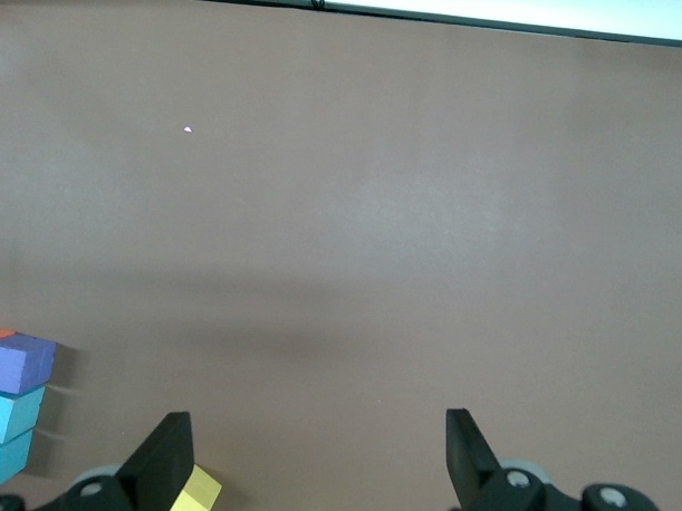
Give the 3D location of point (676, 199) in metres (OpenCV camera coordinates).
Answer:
(0.478, -0.080, 0.601)

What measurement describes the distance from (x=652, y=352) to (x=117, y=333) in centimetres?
77.6

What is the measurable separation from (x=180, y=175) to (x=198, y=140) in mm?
57

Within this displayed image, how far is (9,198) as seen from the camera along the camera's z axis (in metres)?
0.630

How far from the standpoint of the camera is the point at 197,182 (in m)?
0.622

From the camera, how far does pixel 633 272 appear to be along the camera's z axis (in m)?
0.606

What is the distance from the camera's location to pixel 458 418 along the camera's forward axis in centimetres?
13.8

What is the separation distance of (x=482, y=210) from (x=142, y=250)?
49.2 centimetres

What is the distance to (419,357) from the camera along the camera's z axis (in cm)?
61.9

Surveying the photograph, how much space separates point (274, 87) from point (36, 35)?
350mm

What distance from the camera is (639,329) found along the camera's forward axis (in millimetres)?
608

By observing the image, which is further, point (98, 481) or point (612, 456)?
point (612, 456)

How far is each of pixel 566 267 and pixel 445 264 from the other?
173 mm

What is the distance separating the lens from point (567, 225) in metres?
0.607

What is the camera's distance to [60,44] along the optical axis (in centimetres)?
62.3

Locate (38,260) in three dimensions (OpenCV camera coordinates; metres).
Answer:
(-0.441, 0.007, 0.632)

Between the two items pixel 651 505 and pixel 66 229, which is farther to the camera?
pixel 66 229

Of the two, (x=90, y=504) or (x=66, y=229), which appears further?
(x=66, y=229)

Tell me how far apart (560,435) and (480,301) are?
0.754 feet

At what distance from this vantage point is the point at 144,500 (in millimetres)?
114

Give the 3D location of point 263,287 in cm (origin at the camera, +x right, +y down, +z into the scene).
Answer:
(-11.0, 4.6, 62.3)
